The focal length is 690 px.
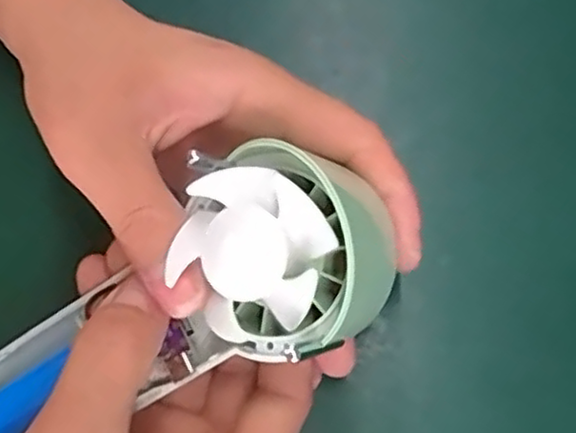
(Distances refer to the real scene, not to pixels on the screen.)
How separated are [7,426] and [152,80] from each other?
0.126 meters

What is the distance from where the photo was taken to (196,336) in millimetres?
221

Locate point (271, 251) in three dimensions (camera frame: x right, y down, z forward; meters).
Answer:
(-0.004, 0.009, 0.186)

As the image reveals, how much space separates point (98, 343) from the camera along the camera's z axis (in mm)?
193

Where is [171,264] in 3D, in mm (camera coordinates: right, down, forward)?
(-33, 14, 196)

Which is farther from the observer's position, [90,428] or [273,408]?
[273,408]

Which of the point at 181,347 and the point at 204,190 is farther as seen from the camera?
the point at 181,347

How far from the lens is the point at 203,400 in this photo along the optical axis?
0.242m

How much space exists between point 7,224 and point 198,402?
121 mm

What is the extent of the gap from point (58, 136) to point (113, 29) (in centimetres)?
4.2

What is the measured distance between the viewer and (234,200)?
190 millimetres

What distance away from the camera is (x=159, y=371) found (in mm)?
216

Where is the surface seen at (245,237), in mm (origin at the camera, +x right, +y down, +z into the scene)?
(-12, 6, 189)

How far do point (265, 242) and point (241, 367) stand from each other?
75 millimetres

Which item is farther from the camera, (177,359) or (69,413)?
(177,359)

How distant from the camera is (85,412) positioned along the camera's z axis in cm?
18.6

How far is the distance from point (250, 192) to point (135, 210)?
3.6 cm

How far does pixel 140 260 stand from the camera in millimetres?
203

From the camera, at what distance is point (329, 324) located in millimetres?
194

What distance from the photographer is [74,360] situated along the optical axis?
0.625ft

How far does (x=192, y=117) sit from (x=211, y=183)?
3.1cm
